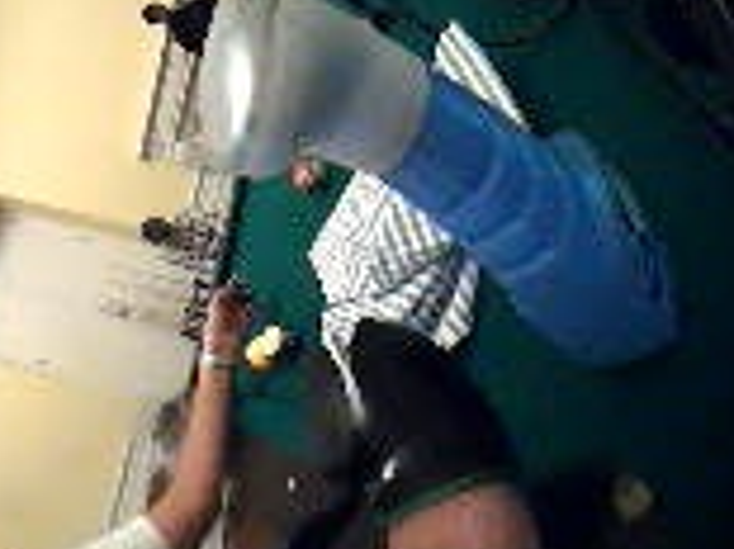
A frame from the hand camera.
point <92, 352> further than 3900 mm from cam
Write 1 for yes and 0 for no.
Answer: 0
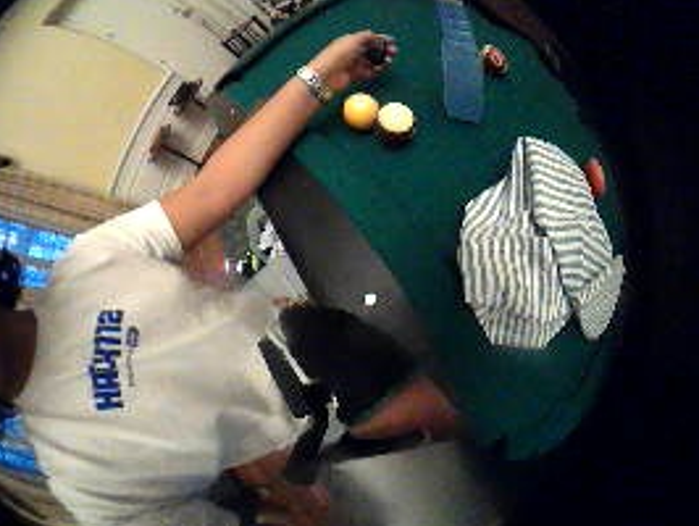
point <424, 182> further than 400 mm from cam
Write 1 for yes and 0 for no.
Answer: 0
